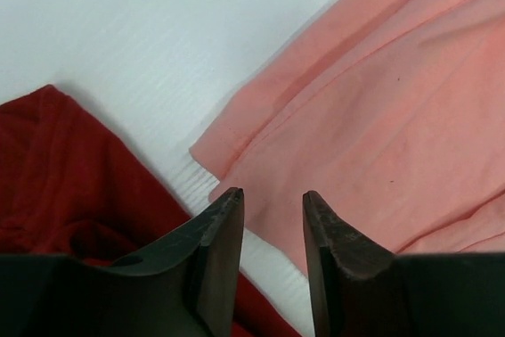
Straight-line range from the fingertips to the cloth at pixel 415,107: 9.2 centimeters.
